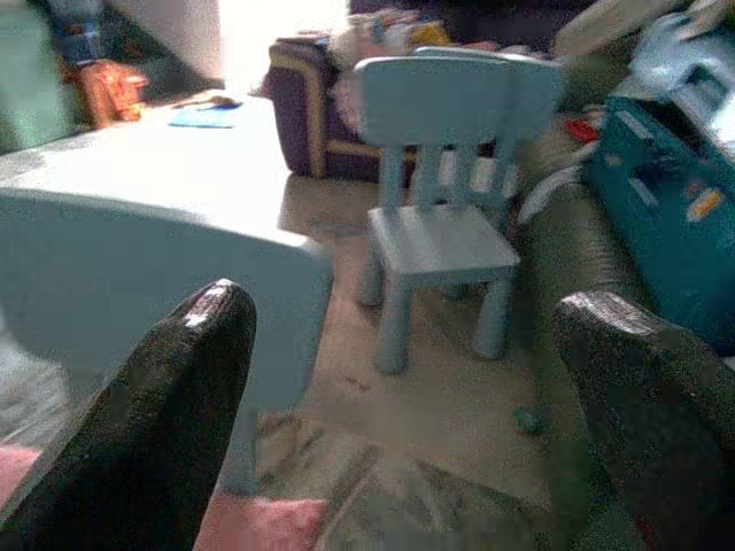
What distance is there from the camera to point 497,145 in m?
1.219

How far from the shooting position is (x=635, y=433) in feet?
0.252

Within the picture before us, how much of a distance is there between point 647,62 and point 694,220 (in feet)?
1.383

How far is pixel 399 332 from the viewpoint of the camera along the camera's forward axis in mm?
1093

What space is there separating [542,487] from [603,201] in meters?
0.573

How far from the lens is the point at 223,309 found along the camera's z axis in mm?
86

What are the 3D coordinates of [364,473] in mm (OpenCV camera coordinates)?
(-10, 404, 935)

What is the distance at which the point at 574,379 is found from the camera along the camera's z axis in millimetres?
98

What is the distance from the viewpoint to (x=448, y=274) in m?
1.012

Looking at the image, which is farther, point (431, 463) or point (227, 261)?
point (431, 463)

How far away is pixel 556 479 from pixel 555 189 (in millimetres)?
619

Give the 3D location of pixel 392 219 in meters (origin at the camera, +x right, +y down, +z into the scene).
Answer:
(0.057, -0.126, 1.174)

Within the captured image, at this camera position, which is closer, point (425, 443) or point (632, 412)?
point (632, 412)

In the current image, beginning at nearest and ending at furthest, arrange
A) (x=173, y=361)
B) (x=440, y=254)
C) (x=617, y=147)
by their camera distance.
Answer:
1. (x=173, y=361)
2. (x=617, y=147)
3. (x=440, y=254)

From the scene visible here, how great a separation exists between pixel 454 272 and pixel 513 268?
142 mm

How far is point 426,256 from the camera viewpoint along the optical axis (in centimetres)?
104.5

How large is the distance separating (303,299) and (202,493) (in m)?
0.337

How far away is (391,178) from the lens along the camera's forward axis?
115.2 cm

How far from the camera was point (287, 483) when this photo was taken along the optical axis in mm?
907

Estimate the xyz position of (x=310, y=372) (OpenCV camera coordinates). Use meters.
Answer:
(-0.055, 0.097, 0.445)

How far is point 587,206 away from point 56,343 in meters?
0.915

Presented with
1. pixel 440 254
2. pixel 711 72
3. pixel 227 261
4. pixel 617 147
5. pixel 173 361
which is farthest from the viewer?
pixel 440 254
